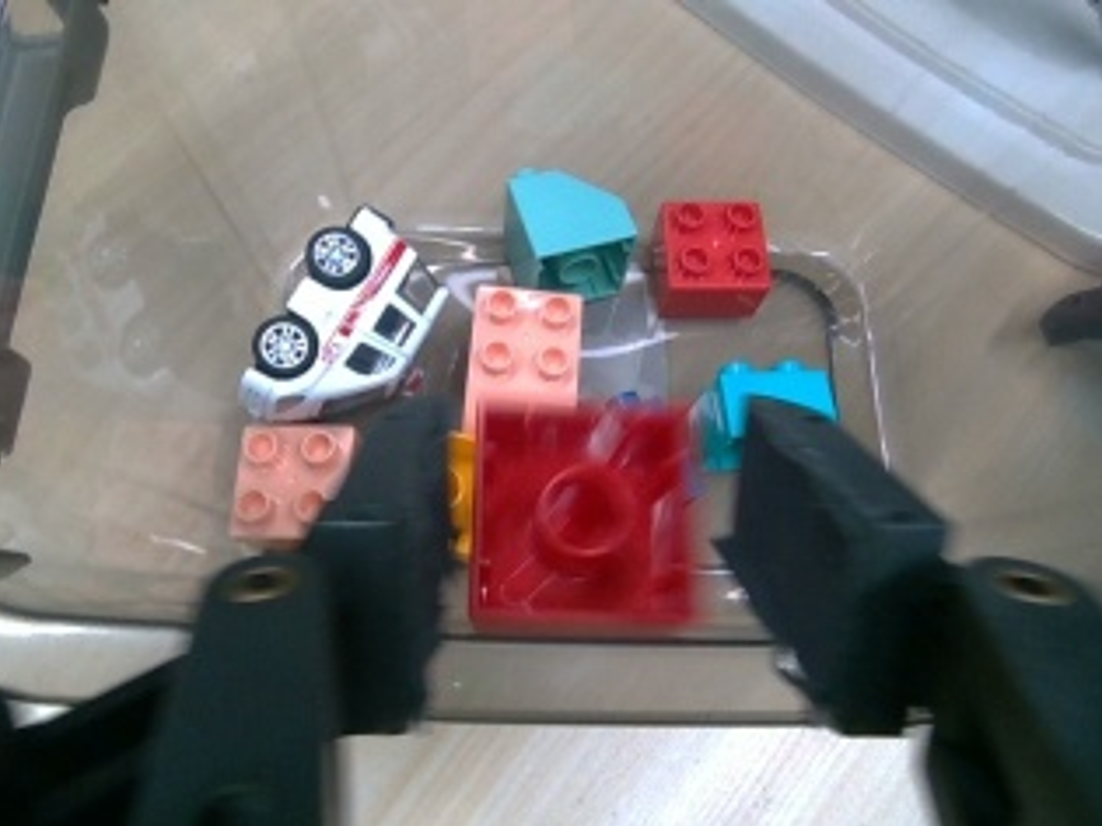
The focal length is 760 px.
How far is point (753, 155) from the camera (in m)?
0.277
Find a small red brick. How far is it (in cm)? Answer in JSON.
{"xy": [711, 257], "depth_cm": 23.1}
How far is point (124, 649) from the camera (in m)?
0.084
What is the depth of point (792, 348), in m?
0.253
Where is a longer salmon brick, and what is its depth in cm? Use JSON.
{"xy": [526, 351], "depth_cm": 21.9}
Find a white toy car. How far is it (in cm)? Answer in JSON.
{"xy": [341, 323], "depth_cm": 20.1}
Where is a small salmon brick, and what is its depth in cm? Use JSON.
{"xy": [292, 481], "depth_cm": 20.4}
